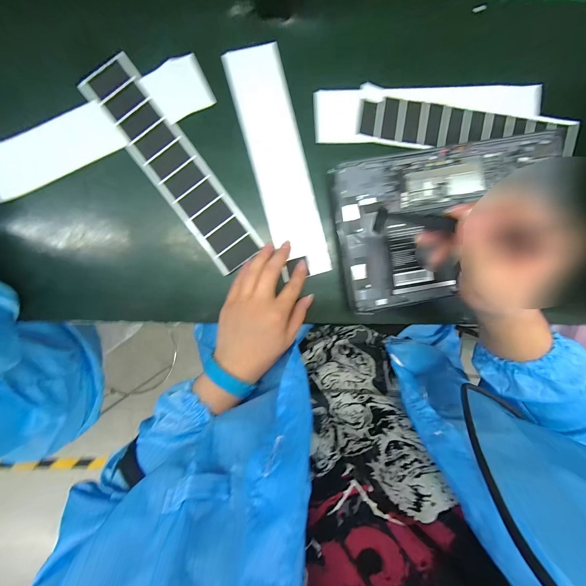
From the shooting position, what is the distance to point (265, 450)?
175 mm

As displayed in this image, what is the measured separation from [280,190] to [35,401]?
1.995 ft

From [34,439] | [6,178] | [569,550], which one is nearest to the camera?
[569,550]

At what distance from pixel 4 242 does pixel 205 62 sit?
32.5 cm

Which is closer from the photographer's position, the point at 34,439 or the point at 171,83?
the point at 171,83

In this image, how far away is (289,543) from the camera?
0.417 feet

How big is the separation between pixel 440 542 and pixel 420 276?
229mm

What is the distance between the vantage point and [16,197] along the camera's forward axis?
0.961ft

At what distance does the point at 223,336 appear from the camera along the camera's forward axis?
26.9 cm

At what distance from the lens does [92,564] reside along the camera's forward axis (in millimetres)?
136

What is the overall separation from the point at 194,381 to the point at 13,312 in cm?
22.9

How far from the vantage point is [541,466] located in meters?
0.162

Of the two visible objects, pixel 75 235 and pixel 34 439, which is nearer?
pixel 75 235

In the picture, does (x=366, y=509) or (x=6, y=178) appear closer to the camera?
(x=366, y=509)

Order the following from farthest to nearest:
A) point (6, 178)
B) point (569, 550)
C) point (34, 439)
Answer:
point (34, 439) → point (6, 178) → point (569, 550)

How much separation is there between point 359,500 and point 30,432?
2.300 feet

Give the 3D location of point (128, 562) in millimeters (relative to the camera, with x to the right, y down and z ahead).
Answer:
(-90, 148, 137)

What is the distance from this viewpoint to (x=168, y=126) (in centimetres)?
28.9

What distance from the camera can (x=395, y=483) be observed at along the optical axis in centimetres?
17.0

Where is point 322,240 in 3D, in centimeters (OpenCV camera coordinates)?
(3.6, -6.4, 30.7)

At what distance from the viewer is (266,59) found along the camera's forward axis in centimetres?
28.5

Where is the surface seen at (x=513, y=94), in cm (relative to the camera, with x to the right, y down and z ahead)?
(26.7, -24.0, 30.3)
